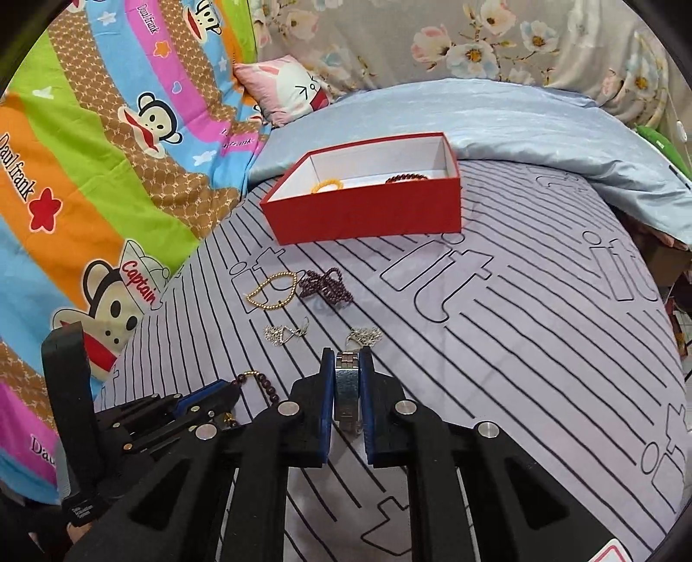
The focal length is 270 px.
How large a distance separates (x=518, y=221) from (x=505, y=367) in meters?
0.184

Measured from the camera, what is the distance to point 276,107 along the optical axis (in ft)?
2.705

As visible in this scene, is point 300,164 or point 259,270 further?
point 300,164

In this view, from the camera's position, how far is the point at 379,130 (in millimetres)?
499

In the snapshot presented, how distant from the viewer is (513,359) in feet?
0.542

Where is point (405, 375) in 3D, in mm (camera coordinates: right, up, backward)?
(43, -61, -186)

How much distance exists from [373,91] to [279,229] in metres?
0.975

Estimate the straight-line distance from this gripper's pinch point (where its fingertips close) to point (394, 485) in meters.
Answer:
0.089

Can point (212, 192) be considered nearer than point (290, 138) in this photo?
Yes

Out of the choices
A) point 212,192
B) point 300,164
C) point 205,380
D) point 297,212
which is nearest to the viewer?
point 205,380

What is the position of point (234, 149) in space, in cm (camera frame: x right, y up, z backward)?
(-30.1, 37.9, -59.9)

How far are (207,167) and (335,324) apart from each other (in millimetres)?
533

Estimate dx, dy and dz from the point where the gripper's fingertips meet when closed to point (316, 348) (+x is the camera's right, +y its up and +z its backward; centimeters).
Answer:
(-2.7, -1.2, -9.4)

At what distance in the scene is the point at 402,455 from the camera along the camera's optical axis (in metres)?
0.060

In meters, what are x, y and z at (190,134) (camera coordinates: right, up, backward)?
(-0.424, 0.422, -0.540)

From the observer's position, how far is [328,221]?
0.299 meters

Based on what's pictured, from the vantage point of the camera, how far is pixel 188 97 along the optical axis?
1.671 ft

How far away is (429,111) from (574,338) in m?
0.651

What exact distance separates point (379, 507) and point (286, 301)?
0.671 feet

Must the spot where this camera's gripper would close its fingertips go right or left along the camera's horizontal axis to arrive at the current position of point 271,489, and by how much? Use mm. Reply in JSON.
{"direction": "left", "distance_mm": 17}

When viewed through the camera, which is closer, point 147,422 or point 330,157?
point 147,422

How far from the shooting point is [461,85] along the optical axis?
0.757m

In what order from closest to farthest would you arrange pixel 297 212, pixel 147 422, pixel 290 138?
pixel 147 422, pixel 297 212, pixel 290 138

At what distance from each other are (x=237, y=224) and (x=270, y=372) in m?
0.309

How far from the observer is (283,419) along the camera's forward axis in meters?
0.069

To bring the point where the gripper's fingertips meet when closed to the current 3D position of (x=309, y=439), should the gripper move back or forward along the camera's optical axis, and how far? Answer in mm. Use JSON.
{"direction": "back", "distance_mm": 64}

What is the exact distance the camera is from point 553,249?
0.216 m
